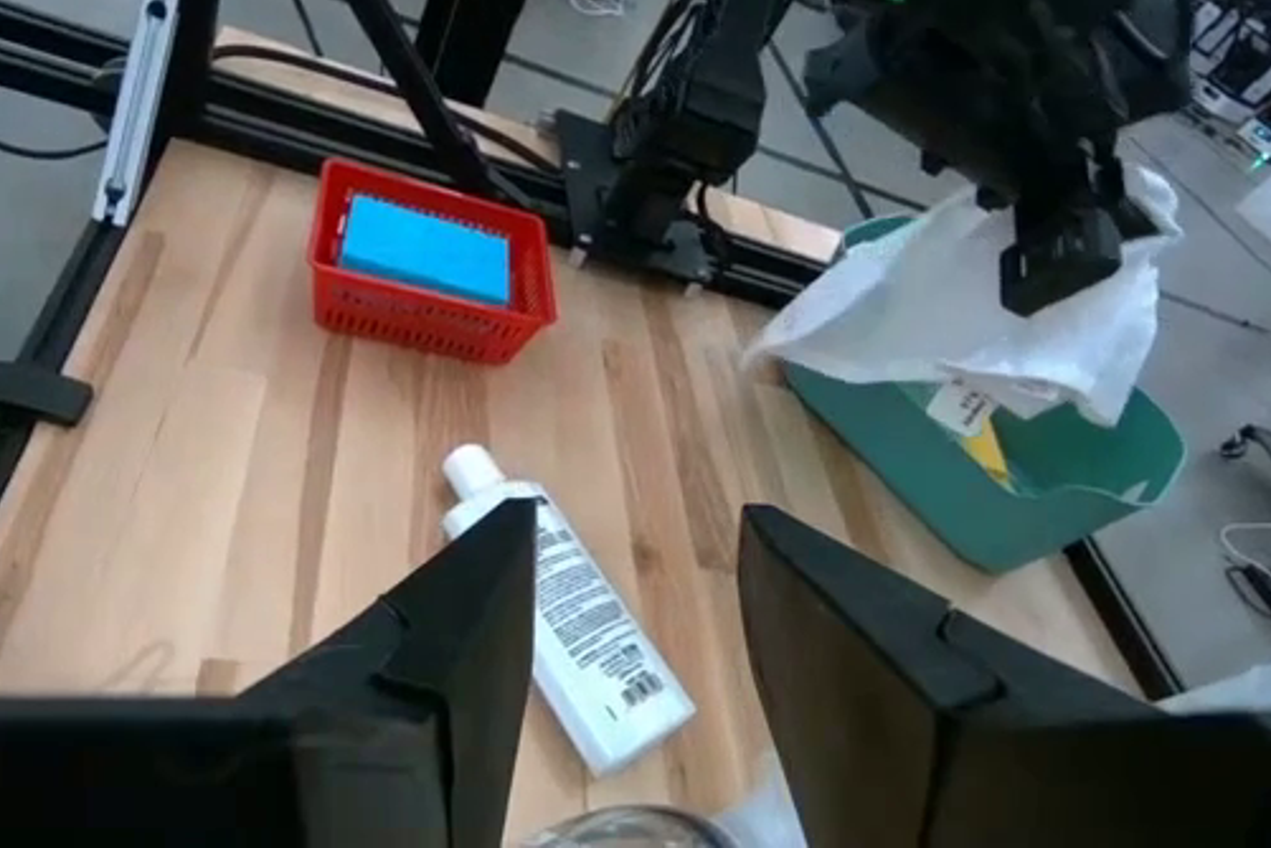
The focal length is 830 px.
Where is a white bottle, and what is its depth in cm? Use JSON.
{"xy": [615, 694], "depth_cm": 38.2}
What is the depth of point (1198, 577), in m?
2.400
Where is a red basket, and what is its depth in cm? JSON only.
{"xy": [366, 305], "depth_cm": 49.5}
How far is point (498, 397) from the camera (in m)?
0.534
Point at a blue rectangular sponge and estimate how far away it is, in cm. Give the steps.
Position in the image: (404, 247)
Endpoints: (346, 230), (509, 270)
Size in pixels = √((509 - 346)² + (270 - 230)²) = 168 px
Actual size ≈ 10.3 cm
Distance = focal length · actual size / size in pixels = 830 · 10.3 / 168 = 50.9 cm
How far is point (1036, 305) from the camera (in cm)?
42.2
